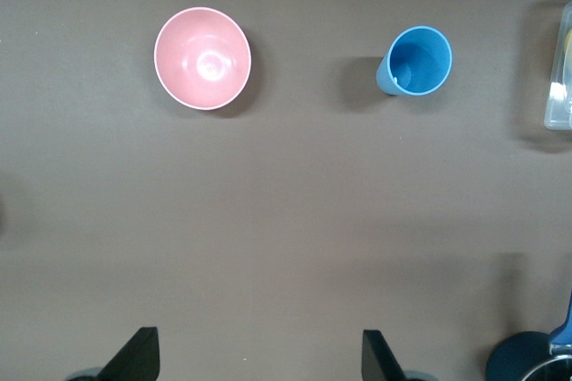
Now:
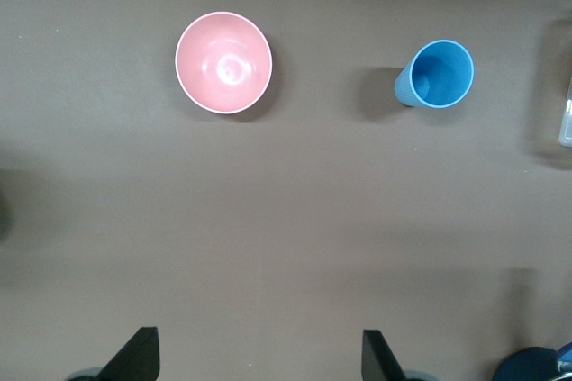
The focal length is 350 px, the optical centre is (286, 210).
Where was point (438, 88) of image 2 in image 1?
[419, 76]
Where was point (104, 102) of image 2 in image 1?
[88, 103]
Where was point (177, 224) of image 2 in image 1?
[166, 222]
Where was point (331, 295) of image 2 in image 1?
[321, 287]
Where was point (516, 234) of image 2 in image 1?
[505, 220]
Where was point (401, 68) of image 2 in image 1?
[381, 57]
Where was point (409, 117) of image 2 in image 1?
[392, 106]
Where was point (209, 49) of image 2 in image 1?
[188, 46]
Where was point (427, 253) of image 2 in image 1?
[416, 242]
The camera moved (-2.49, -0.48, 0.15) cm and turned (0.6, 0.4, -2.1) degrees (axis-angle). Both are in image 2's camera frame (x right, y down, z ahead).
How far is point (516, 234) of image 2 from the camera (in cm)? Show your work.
In image 1: (505, 220)
Lens distortion: small
Without the rotation = (505, 220) rotated by (-0.6, -0.4, 2.1) degrees = (501, 232)
Disparity in x = 501 - 516 = -15 px
Pixels from centre = 501 - 286 = 215 px
Depth = (focal length * move right - pixels from centre * move ahead) / disparity = (350 * (-2.49) - 215 * 0.15) / (-15) = (-871.5 - 32.25) / (-15) = -903.75 / (-15) = 60.2 cm
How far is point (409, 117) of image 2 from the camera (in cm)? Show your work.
In image 1: (392, 106)
Lens distortion: small
Without the rotation = (392, 106) rotated by (-0.6, -0.4, 2.1) degrees = (393, 114)
Disparity in x = 393 - 409 = -16 px
Pixels from centre = 393 - 286 = 107 px
Depth = (focal length * move right - pixels from centre * move ahead) / disparity = (350 * (-2.49) - 107 * 0.15) / (-16) = (-871.5 - 16.05) / (-16) = -887.55 / (-16) = 55.5 cm
